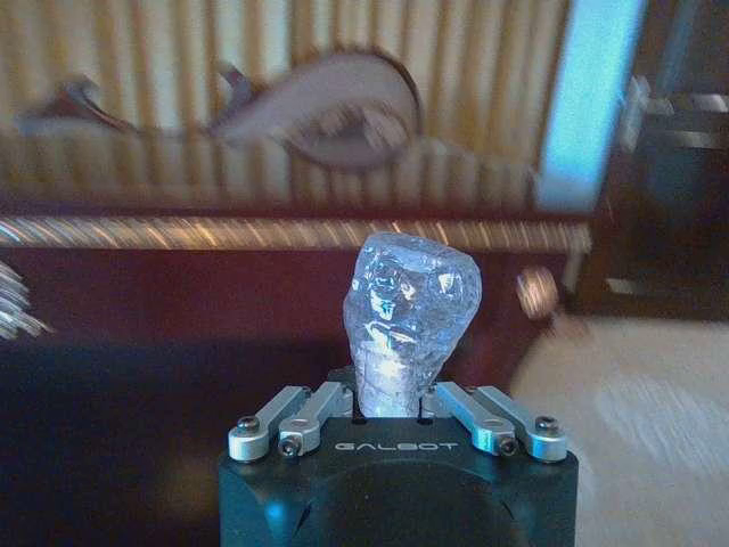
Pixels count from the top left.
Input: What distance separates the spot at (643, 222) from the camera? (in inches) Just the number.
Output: 73.9
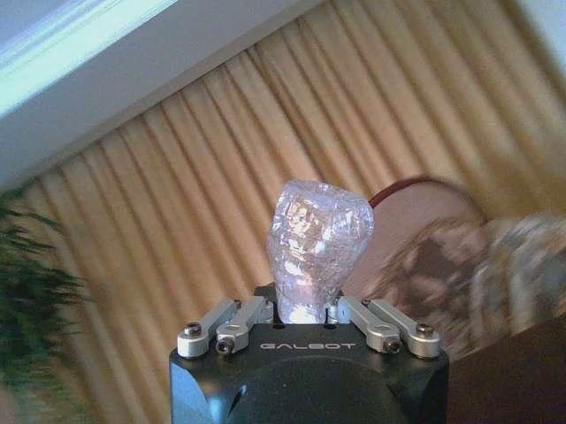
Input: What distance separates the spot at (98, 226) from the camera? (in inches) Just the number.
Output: 75.1
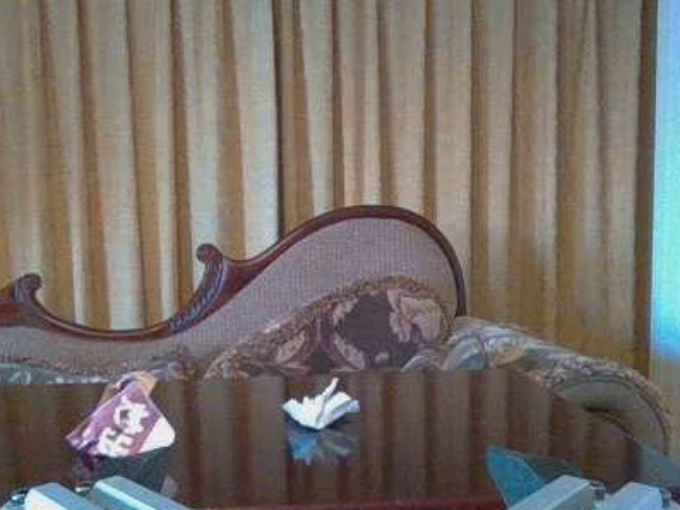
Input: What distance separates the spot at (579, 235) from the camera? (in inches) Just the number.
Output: 111.9
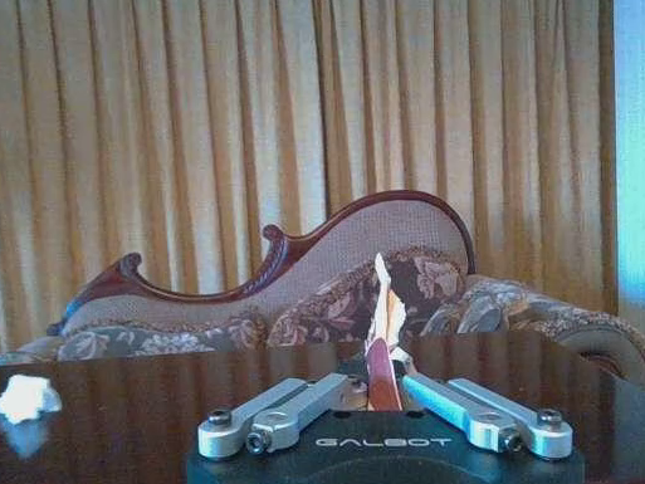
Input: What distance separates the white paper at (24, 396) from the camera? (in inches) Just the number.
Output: 23.0
